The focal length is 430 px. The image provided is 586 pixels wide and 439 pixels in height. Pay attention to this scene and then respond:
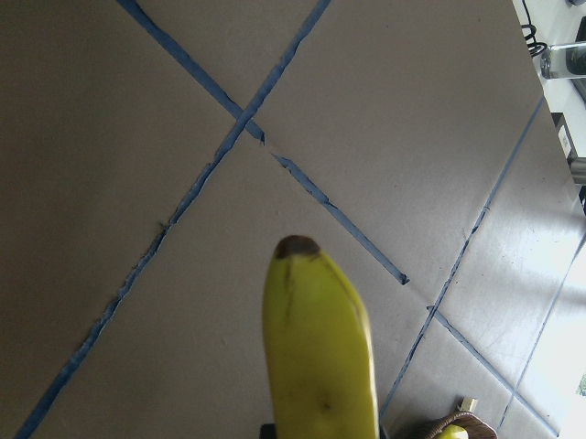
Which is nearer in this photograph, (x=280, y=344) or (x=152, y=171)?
(x=280, y=344)

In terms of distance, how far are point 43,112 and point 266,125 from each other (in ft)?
0.554

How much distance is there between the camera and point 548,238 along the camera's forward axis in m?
0.802

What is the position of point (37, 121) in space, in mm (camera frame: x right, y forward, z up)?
(-159, 264, 63)

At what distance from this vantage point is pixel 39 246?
0.277m

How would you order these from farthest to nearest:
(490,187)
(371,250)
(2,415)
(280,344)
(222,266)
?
(490,187), (371,250), (222,266), (2,415), (280,344)

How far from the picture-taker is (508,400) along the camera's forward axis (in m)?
0.823

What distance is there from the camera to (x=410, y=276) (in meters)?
0.543

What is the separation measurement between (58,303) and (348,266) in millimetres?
282

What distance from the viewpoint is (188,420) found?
0.373 m

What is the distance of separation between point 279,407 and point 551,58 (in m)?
0.968

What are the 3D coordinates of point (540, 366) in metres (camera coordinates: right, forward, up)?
(0.526, 0.902, -0.308)

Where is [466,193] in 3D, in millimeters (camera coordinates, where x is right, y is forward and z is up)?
(239, 589, 39)

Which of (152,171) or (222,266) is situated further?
(222,266)

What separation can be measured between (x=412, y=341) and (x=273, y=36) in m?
0.423

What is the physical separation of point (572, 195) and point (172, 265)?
0.825m

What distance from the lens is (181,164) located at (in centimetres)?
32.7

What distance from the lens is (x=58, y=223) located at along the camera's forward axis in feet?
0.923

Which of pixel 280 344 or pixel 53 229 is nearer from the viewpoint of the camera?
pixel 280 344

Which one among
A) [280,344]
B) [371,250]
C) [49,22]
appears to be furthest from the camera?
[371,250]

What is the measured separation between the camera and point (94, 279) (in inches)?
11.90

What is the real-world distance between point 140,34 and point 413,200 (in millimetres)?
353

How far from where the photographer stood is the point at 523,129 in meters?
0.661
